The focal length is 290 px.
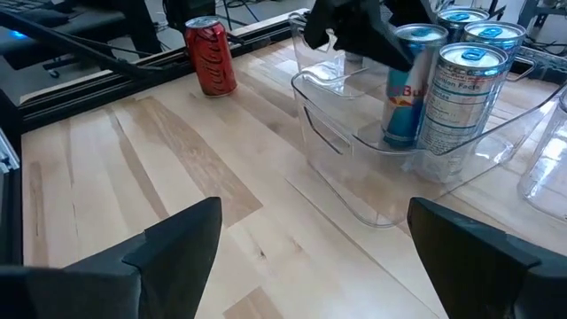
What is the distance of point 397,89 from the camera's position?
1.053 ft

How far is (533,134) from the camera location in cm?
37.1

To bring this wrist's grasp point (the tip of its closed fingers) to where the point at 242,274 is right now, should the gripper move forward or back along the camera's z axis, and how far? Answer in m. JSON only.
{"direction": "forward", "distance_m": 0.157}

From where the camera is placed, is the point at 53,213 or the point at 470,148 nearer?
the point at 470,148

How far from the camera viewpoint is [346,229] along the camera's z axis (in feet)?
0.954

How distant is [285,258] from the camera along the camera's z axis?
0.901 feet

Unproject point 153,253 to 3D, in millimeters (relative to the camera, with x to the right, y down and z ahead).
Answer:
(-29, 20, 63)

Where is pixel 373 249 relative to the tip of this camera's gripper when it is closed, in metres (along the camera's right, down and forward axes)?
(0.072, 0.065, 0.163)

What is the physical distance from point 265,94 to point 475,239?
1.546 ft

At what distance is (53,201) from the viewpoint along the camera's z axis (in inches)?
14.22

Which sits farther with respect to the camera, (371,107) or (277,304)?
(371,107)

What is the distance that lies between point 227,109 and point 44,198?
0.917ft

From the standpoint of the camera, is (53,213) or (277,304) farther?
(53,213)

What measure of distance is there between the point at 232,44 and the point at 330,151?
0.427 metres

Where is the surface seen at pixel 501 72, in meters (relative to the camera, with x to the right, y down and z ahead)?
(0.183, -0.075, 0.242)

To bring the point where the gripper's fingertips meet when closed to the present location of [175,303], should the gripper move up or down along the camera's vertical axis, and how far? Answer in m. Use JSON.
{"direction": "down", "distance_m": 0.018}

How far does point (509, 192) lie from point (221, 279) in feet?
1.020

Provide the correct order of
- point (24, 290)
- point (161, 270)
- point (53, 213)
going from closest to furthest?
point (24, 290) < point (161, 270) < point (53, 213)

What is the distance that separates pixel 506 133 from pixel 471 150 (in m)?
0.130

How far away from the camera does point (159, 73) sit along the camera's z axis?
0.582m

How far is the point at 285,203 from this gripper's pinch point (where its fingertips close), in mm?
217

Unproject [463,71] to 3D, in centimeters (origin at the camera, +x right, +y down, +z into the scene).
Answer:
(14.7, -7.4, 23.8)

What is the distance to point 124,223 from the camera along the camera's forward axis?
32.4cm

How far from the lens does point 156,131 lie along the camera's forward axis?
0.459m

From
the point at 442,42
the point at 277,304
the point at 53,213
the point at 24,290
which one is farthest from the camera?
the point at 53,213

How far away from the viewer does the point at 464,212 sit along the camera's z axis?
29.3 centimetres

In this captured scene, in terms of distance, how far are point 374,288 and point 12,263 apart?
1.193 feet
